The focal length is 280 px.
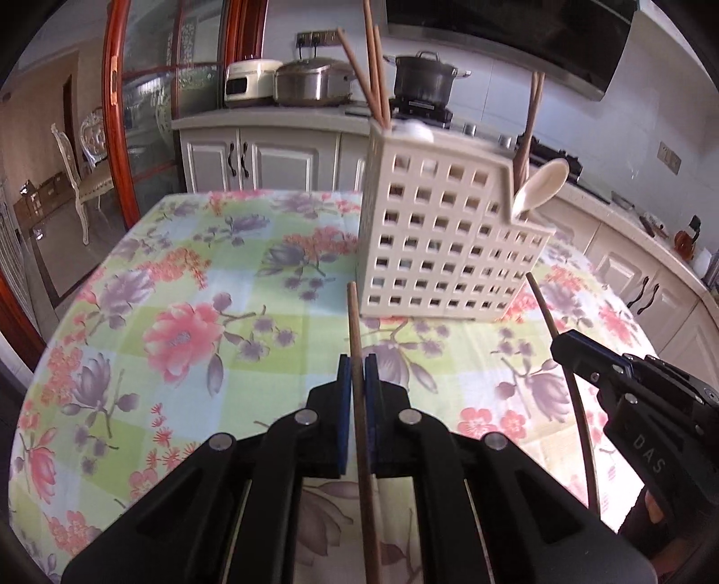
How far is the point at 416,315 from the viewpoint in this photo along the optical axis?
23.5cm

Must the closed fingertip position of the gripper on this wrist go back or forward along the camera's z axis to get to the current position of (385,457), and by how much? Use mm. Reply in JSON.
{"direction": "back", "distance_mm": 68}

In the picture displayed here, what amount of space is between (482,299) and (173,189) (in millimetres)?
1496

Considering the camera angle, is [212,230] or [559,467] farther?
[212,230]

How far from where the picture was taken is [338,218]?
364 mm

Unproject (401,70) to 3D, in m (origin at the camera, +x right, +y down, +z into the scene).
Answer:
(0.136, -0.718, 0.663)

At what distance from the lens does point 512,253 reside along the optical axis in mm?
193

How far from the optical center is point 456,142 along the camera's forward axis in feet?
0.664

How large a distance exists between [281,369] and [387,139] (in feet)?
0.540

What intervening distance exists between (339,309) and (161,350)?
0.158 meters

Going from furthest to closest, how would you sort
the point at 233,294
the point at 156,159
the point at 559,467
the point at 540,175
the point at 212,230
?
1. the point at 156,159
2. the point at 212,230
3. the point at 233,294
4. the point at 540,175
5. the point at 559,467

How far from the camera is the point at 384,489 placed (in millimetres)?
134

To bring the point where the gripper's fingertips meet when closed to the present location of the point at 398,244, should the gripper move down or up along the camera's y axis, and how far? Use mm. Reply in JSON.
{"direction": "up", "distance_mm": 69}

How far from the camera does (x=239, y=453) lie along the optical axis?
6.0 cm

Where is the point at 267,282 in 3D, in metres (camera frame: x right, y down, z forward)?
(-0.087, -0.013, 0.255)

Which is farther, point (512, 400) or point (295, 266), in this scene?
point (295, 266)

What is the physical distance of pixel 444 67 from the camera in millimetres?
603

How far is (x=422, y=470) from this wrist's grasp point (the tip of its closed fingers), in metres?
0.077

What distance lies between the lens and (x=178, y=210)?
1.168ft

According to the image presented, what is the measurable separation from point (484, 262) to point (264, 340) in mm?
180

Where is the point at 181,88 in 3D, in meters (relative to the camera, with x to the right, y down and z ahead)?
(-0.852, -0.997, 0.841)

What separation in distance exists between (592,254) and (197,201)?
928mm

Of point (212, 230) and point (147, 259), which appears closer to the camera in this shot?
point (147, 259)

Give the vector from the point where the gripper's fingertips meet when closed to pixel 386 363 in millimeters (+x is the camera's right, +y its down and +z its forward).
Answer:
(22, 16, 73)

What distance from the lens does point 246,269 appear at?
26.6 cm

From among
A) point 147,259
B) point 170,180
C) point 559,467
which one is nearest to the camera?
point 559,467

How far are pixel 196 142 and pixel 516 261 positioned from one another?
3.787ft
